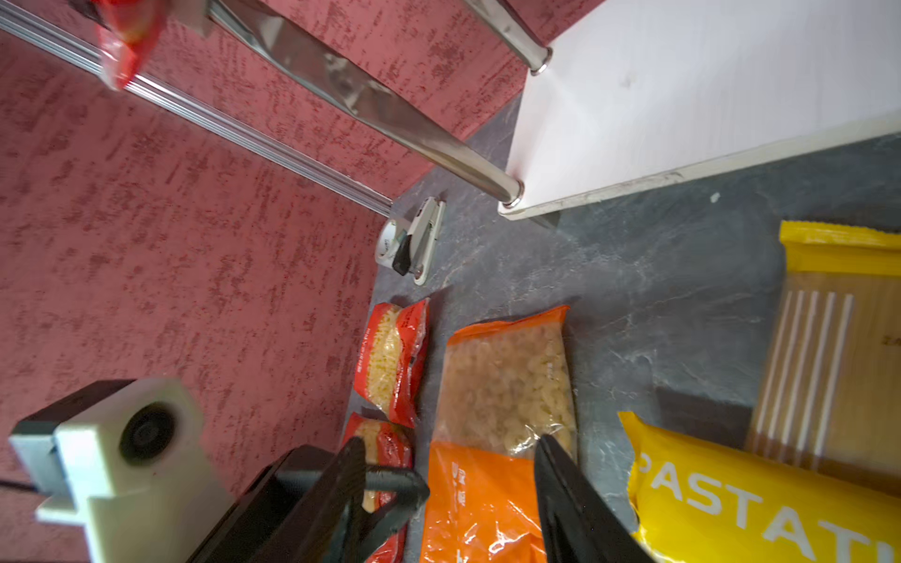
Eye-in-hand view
Question: Swinging the camera right or left: which one points it more away from the yellow spaghetti pack located at (724, 505)?
Answer: left

Question: Is `depth(the red spaghetti pack located at (392, 385)) - depth(the yellow spaghetti pack located at (724, 505))` positive or negative?
Answer: positive

Question: Starting at the camera, which would the arm touch after the shorter straight move, the yellow spaghetti pack located at (724, 505) or the red spaghetti pack located at (392, 385)?
Answer: the yellow spaghetti pack

Question: If a tool sits on the left side of the red spaghetti pack located at (392, 385) in the camera's view and pushes it sideways, will the red spaghetti pack located at (392, 385) move away from the gripper?
Answer: no

Question: If a robot that mixes up left and right were told to grab the one on the left in this view, which of the yellow spaghetti pack located at (724, 505) or the red spaghetti pack located at (392, 385) would it grab?
Answer: the yellow spaghetti pack

